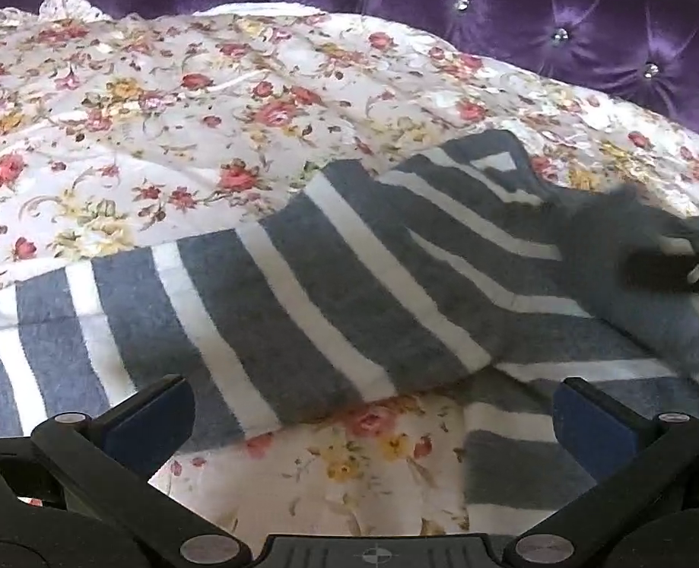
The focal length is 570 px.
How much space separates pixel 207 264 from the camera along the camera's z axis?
0.791 feet

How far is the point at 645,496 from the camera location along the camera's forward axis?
0.227ft

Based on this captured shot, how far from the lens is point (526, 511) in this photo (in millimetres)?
185

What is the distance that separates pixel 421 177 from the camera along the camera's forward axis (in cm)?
30.7

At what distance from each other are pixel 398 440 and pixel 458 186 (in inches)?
6.23

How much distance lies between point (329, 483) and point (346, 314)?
0.07m

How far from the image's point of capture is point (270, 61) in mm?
408

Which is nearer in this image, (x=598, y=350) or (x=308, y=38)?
(x=598, y=350)

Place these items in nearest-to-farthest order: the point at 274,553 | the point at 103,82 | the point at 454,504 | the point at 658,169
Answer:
the point at 274,553
the point at 454,504
the point at 103,82
the point at 658,169

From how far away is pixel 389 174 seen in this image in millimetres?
312

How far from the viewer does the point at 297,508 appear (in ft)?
0.60

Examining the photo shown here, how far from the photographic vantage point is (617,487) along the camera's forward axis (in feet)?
0.24

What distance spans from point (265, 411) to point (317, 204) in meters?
0.10

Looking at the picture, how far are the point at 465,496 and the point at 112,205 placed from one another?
214 millimetres

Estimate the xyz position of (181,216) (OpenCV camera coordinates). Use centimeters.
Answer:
(-8.4, -3.3, 27.4)

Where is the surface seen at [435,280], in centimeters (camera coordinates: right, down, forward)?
(3.7, -0.2, 24.2)

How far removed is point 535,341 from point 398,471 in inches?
3.30

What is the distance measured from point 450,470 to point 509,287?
3.74 inches

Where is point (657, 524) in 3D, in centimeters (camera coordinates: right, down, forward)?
(3.9, 3.2, 6.0)

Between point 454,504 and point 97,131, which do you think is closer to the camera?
point 454,504

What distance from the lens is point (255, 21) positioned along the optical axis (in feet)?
1.48

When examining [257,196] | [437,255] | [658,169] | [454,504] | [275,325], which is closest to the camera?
[454,504]

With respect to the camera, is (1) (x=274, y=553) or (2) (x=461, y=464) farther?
(2) (x=461, y=464)
